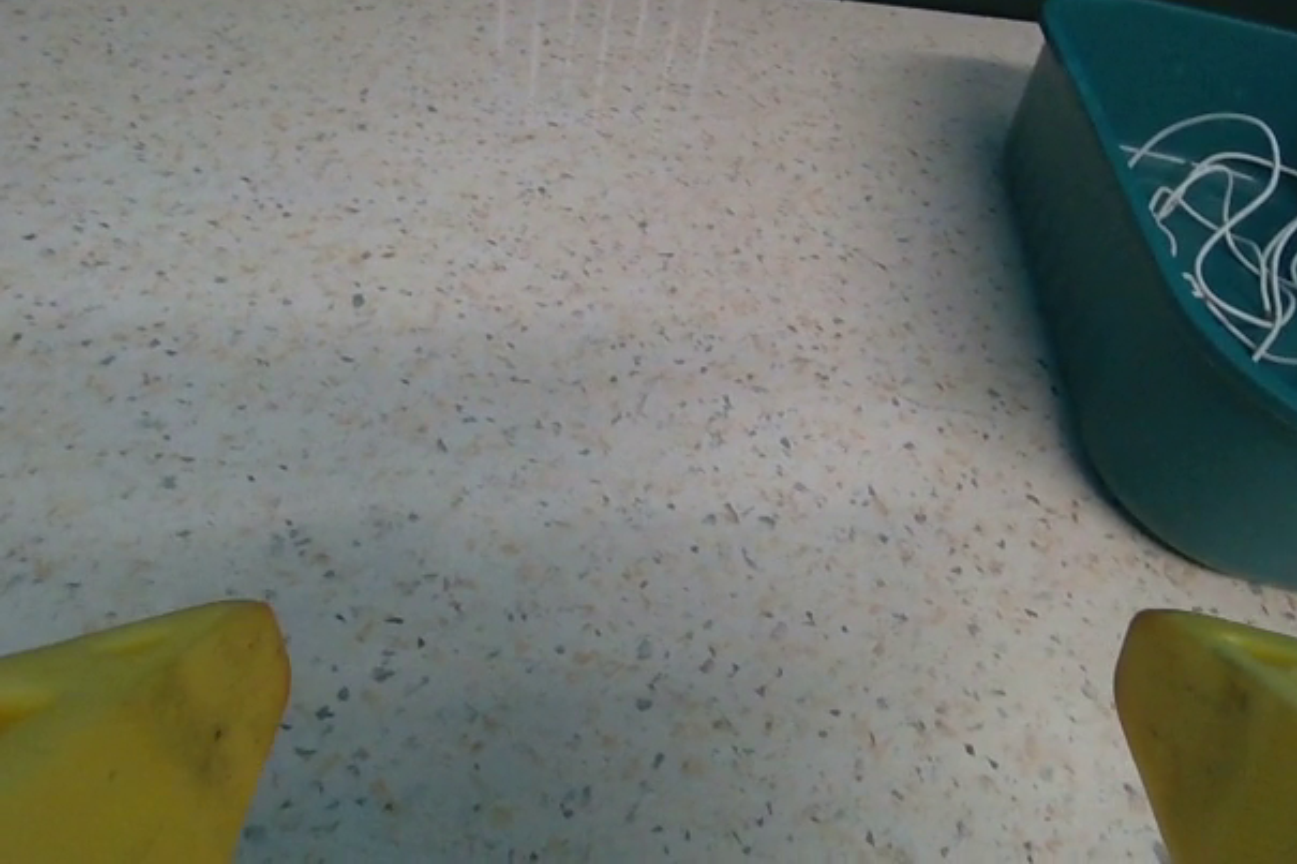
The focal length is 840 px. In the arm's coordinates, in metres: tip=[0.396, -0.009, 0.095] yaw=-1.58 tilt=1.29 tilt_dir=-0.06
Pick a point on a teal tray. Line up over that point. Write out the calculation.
Teal tray: pixel (1208, 440)
Where the gripper would land: below the picture
Gap right in the picture: about 0.127 m
Gap up in the picture: about 0.083 m
Picture right, in the arm's axes = (cos(yaw), sin(yaw)) = (cos(-1.58), sin(-1.58)) = (-0.009, -1.000)
Picture up, in the arm's axes = (-sin(yaw), cos(yaw)) = (1.000, -0.009)
Move = gap right * picture right + gap up * picture up = 0.127 * (-0.009, -1.000) + 0.083 * (1.000, -0.009) = (0.082, -0.128) m
New position = tip + move = (0.396, -0.009) + (0.082, -0.128) = (0.478, -0.137) m
Distance to move = sqrt(0.082^2 + (-0.128)^2) = 0.152 m
Lined up before the move (within 0.02 m)? 0.152 >= 0.02, so no
